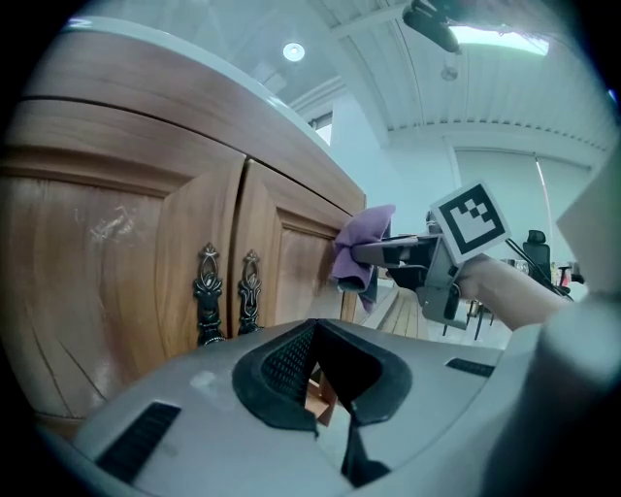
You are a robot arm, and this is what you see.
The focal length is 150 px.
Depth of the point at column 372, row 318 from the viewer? It's 36.0 inches away.
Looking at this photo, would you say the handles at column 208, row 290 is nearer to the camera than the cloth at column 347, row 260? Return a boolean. True
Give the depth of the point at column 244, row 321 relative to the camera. That's 4.5 inches.
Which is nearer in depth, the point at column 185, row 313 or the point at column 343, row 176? Closer: the point at column 185, row 313
